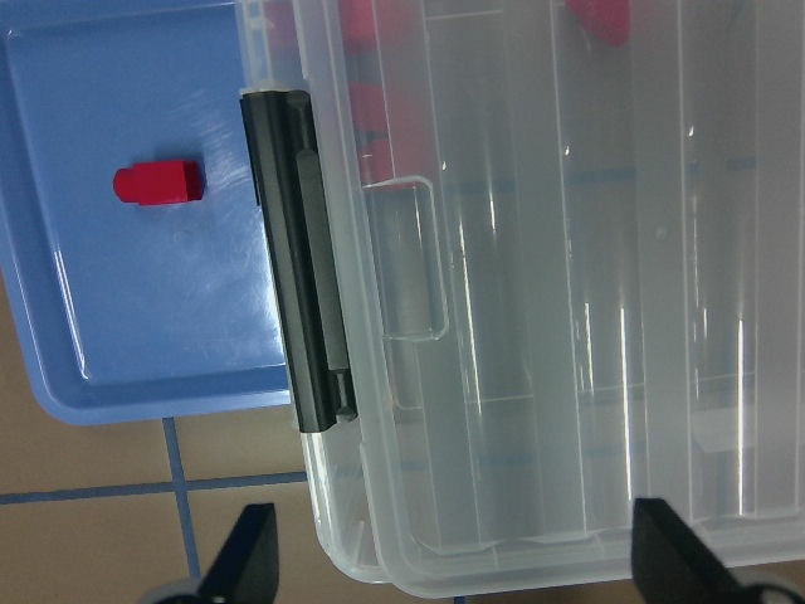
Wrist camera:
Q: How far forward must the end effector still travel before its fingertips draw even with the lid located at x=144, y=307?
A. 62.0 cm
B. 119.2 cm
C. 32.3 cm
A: C
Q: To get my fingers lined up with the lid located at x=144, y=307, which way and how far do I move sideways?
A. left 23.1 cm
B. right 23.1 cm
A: A
